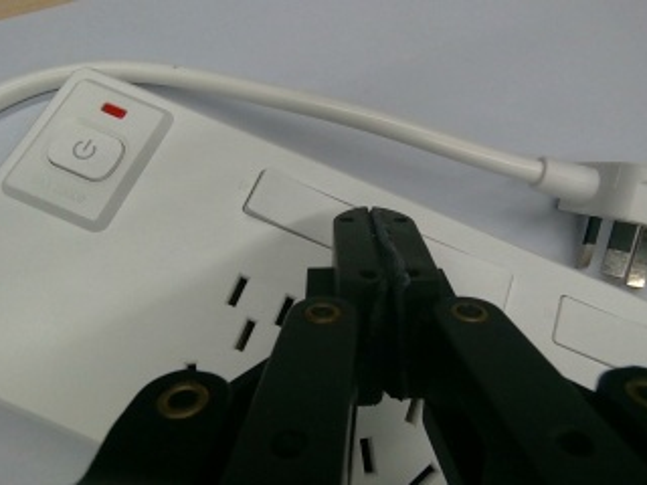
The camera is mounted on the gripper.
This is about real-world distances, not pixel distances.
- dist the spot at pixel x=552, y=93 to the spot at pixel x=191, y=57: 14.0 cm
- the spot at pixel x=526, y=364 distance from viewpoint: 6.0 cm
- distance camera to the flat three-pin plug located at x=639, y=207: 11.9 cm
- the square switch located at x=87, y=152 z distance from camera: 11.7 cm
